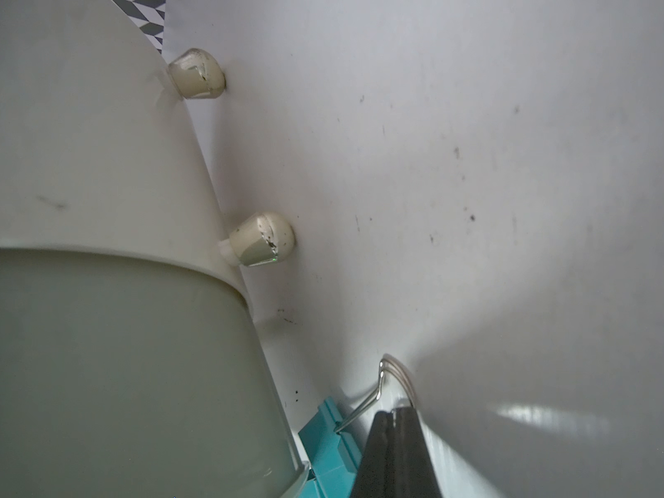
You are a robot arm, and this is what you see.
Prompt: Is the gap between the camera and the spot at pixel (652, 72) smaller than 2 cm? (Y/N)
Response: N

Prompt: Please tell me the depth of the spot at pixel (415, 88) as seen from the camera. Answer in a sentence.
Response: The range from the camera to the spot at pixel (415, 88) is 6.3 cm.

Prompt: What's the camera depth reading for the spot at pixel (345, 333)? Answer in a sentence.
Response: Looking through the camera, the spot at pixel (345, 333) is about 10.7 cm away.

